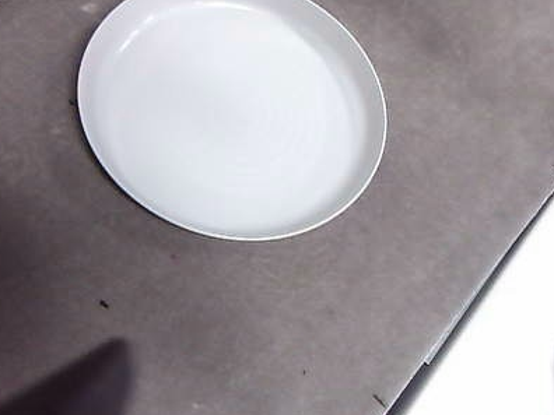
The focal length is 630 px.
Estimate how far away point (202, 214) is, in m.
0.368
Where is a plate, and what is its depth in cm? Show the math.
Position in the image: (232, 108)
Edges: (83, 57), (380, 156)
Size in pixels = √((380 − 83)² + (156 − 57)²) = 313 px
Actual size ≈ 18.8 cm
Depth = focal length × actual size / size in pixels = 630 × 18.8 / 313 = 37.8 cm
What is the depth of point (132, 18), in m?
0.398
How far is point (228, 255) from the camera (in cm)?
36.8
